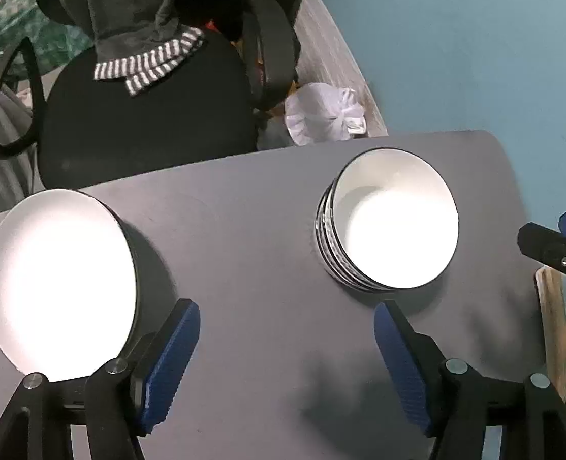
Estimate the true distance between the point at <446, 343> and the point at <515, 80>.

0.368 m.

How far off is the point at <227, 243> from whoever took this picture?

0.283 m.

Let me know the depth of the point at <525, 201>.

0.362 m.

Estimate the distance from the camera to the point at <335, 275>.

0.276 m.

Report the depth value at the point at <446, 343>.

0.297 m.

